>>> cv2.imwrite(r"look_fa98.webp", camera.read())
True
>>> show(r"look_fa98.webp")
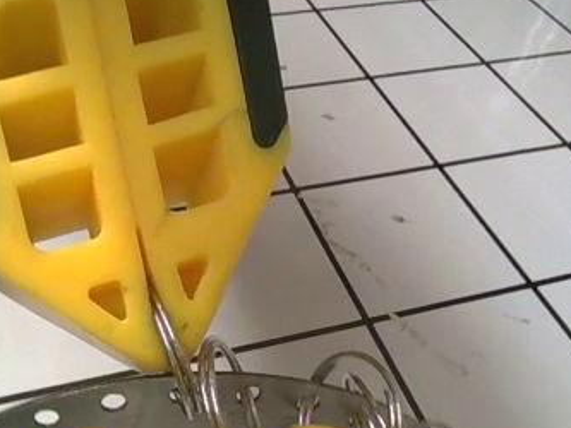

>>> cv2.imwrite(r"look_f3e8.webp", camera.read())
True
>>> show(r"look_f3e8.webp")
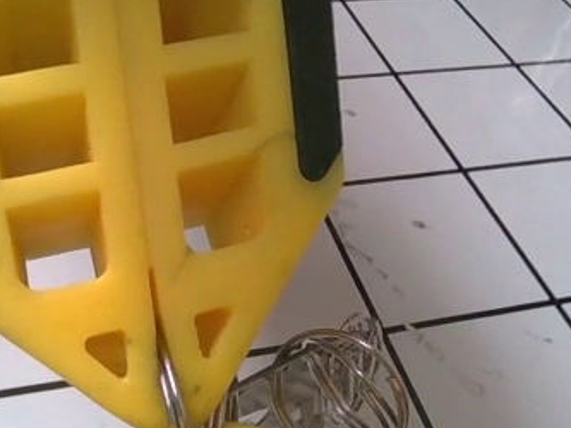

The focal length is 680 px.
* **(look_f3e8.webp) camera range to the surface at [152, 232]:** 3.0 inches
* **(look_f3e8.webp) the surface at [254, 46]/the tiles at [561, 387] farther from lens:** The tiles at [561, 387]
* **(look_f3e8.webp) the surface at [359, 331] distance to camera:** 13.3 inches
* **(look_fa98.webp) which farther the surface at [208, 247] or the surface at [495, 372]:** The surface at [495, 372]
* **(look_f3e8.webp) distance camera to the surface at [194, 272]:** 3.1 inches
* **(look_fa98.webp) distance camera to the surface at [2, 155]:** 3.4 inches
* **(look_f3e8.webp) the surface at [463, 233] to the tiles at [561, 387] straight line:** 3.8 inches
